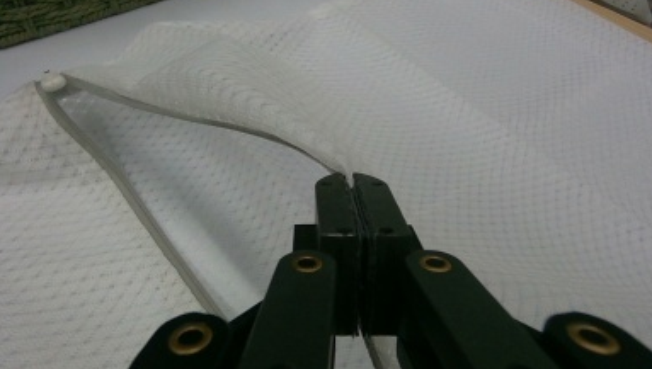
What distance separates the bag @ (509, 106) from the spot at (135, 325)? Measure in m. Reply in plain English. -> My estimate is 0.261 metres.
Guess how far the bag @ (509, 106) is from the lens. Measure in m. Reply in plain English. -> About 0.260 metres from the camera.
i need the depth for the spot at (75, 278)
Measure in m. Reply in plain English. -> The depth is 0.163 metres.
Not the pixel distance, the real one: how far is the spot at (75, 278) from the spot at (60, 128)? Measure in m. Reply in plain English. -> 0.082 metres
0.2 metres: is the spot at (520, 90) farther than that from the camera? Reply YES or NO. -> YES
